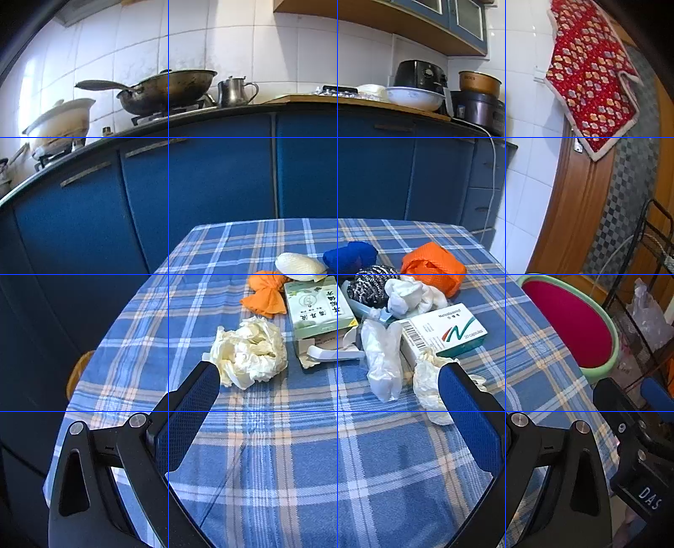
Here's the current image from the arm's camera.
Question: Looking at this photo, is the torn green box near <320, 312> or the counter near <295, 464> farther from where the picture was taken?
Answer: The torn green box

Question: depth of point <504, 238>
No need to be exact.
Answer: About 125 cm

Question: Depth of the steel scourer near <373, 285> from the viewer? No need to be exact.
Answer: About 27 cm

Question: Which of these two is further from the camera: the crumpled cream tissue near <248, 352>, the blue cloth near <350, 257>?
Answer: The blue cloth

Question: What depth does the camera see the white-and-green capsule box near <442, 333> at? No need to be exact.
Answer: About 23 cm

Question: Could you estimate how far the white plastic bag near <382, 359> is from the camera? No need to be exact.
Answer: About 19 cm

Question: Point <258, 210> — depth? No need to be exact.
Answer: About 64 cm

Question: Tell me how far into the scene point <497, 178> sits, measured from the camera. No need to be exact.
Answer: About 106 cm

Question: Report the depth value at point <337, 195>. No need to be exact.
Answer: About 72 cm

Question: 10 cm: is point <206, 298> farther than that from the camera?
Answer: Yes

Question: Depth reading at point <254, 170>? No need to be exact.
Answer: About 57 cm

